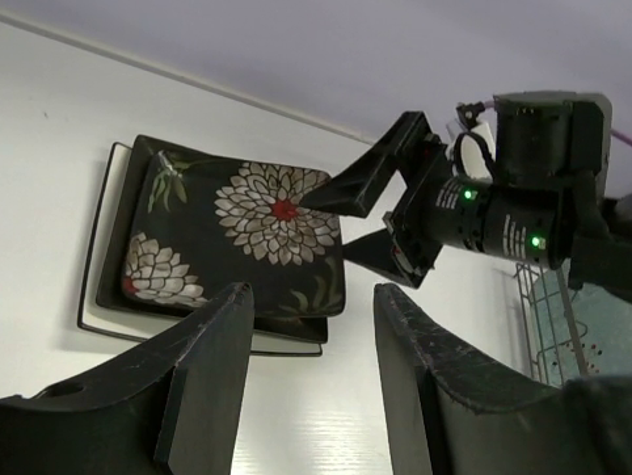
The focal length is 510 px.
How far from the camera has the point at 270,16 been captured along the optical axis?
0.658 meters

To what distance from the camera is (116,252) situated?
0.427 meters

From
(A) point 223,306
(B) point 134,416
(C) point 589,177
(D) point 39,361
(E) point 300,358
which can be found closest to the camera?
(B) point 134,416

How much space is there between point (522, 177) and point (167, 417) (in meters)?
0.310

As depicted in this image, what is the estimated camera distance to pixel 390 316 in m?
0.112

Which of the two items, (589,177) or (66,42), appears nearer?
(589,177)

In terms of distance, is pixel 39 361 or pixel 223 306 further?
pixel 39 361

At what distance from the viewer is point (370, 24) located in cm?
68.0

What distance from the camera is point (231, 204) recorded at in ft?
1.676

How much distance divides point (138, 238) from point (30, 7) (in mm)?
382

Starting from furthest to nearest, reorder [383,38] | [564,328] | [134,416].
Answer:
[383,38], [564,328], [134,416]

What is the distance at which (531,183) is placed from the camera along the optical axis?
0.332 meters

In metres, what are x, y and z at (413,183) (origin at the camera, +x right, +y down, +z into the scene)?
(0.076, -0.042, 0.397)

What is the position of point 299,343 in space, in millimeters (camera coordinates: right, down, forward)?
(-15, 96, 467)

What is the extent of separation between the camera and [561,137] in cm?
31.5

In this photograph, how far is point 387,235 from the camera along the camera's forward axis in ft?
1.579

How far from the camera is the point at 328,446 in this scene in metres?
0.438

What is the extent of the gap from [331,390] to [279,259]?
0.433 ft

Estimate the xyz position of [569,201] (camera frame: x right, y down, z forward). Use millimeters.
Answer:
(166, -24, 328)

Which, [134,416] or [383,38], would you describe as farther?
[383,38]

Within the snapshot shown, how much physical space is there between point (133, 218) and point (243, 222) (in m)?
0.103

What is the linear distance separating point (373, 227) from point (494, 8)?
33.8 centimetres

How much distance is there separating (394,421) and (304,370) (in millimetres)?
381
